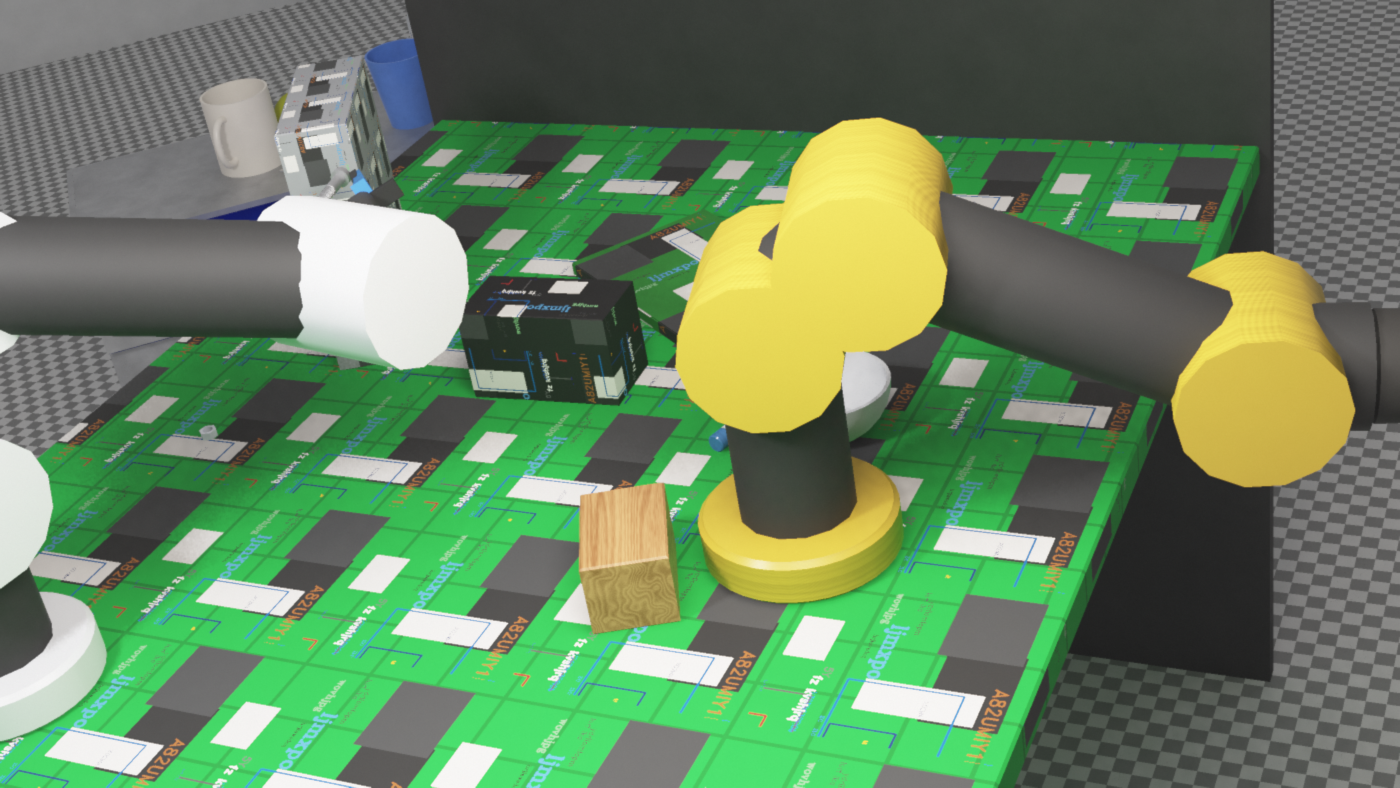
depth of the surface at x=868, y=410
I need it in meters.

1.43 metres.

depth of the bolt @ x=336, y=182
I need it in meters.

1.55 metres.

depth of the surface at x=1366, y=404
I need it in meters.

1.20 metres.

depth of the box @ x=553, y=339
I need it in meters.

1.56 metres.

